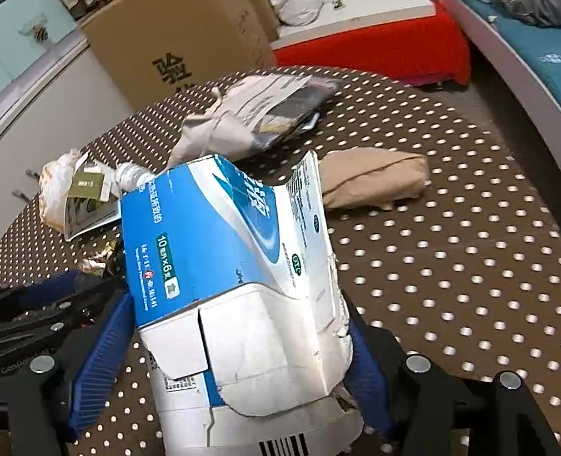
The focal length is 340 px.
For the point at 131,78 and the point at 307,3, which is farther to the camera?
the point at 307,3

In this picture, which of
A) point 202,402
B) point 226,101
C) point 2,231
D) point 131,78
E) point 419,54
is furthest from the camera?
point 419,54

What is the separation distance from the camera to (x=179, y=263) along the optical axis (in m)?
0.101

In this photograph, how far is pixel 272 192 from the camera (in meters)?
0.126

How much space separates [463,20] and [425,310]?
1377 mm

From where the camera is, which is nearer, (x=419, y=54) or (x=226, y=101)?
(x=226, y=101)

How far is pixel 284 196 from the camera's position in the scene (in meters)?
0.128

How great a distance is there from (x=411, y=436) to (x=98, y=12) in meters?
1.142

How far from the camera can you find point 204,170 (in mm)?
118

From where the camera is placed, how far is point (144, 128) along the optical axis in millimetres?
365

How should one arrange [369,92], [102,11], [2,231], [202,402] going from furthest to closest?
1. [102,11]
2. [2,231]
3. [369,92]
4. [202,402]

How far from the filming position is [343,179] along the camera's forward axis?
0.182 meters

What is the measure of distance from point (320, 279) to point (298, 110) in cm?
16.8

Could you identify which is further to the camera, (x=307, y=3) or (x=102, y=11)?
(x=307, y=3)

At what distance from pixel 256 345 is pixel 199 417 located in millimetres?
27

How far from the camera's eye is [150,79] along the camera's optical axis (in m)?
0.964

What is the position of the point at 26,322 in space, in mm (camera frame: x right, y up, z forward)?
(-123, -50, 130)

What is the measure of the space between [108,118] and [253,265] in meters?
1.084

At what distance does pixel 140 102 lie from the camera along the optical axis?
3.418 ft

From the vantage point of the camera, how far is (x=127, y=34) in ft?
2.712

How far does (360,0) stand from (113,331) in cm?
156.8

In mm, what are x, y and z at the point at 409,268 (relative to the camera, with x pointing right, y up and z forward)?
(65, -21, 163)

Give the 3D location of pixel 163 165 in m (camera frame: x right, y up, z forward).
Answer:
(-0.107, 0.057, 0.298)
